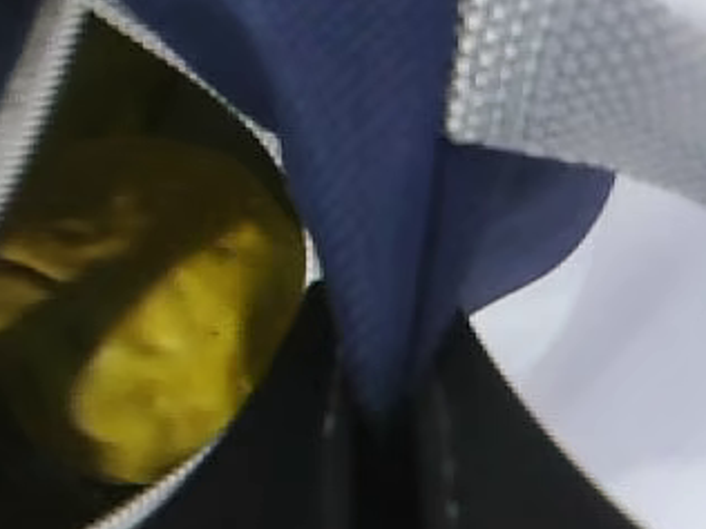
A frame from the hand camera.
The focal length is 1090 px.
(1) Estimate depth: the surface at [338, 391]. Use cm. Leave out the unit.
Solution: 9.4
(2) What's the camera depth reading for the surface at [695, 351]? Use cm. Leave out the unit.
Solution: 34.5
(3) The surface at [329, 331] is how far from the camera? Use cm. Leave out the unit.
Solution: 10.3
